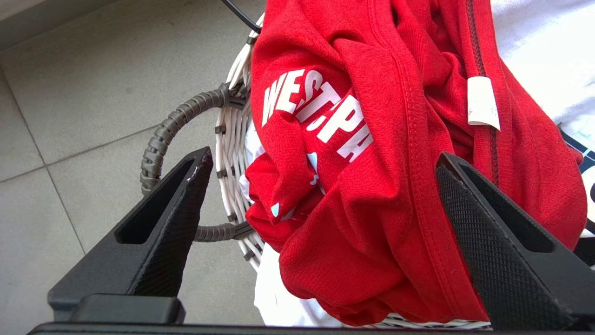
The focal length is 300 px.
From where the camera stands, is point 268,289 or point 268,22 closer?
point 268,22

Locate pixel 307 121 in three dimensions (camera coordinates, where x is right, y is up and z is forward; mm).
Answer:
(6, 25, 158)

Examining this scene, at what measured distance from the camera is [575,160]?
15.0 cm

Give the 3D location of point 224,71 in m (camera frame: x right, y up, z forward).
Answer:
(-0.134, 0.183, 0.562)

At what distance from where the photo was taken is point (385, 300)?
0.17 m

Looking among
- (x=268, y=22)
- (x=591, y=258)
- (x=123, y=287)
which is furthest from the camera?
(x=591, y=258)

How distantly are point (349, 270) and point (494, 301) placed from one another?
0.296 ft

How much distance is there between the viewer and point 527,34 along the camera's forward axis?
19.3 centimetres

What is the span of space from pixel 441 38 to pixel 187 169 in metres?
0.17

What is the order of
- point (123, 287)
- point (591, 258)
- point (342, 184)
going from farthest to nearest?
1. point (591, 258)
2. point (342, 184)
3. point (123, 287)

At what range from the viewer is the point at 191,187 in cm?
9.9

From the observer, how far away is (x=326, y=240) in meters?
0.16

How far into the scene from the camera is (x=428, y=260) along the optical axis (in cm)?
14.8

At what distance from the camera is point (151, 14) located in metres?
0.55

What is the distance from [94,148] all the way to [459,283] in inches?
27.52

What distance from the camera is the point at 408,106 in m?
0.14

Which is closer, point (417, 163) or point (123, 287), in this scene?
point (123, 287)

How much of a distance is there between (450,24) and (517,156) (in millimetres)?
85

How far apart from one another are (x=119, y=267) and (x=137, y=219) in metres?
0.02

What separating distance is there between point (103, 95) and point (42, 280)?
48.4 cm

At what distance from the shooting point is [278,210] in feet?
0.50

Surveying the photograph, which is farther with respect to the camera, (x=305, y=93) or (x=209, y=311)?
(x=209, y=311)

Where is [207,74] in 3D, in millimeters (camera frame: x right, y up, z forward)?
(-166, 179, 564)
